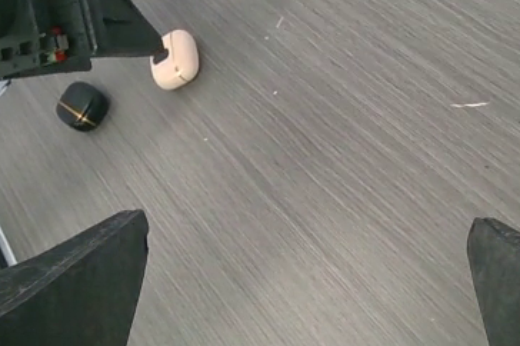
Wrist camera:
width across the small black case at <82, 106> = 5 centimetres
